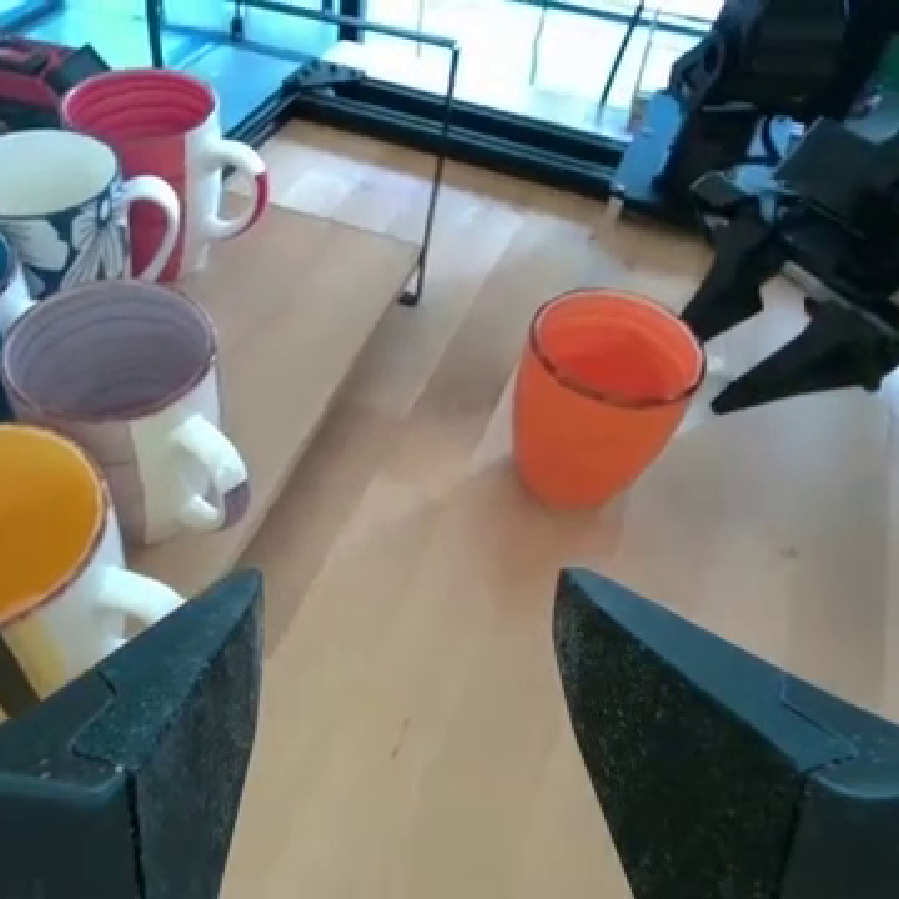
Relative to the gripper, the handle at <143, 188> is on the left.
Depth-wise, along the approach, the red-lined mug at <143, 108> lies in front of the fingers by 41.6 cm.
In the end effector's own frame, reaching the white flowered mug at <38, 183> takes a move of 16.1 cm to the left, 4.7 cm up and 33.7 cm forward.
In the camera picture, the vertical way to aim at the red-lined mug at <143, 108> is up.
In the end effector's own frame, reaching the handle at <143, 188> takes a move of 10.9 cm to the left, 4.4 cm up and 34.2 cm forward.
